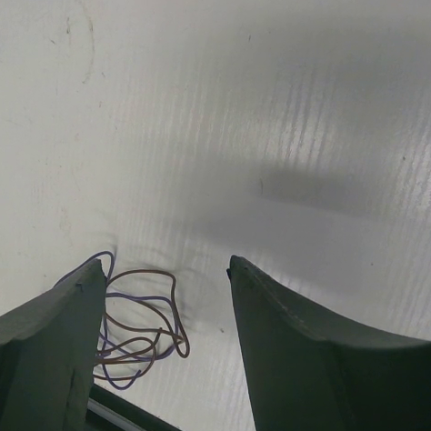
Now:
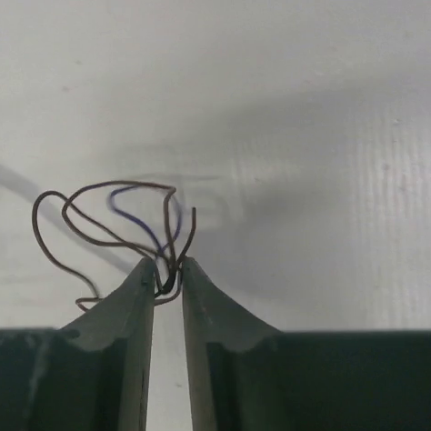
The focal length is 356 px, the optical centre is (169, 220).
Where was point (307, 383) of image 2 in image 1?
on the gripper
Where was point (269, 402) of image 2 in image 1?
on the gripper
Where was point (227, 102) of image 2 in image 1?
[411, 53]
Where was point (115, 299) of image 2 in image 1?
on the gripper
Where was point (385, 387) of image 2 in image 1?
on the gripper
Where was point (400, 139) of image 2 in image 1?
out of view
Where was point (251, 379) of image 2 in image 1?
on the gripper
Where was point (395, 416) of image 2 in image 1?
on the gripper
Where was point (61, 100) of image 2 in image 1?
out of view
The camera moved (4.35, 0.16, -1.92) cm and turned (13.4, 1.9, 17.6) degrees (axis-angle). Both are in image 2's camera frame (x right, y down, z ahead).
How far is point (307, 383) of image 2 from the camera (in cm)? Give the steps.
In image 1: it moves with the camera, so can't triangulate
Estimated depth: about 3.0 cm
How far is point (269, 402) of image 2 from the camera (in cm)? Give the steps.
In image 1: it moves with the camera, so can't triangulate
Estimated depth: about 3.3 cm
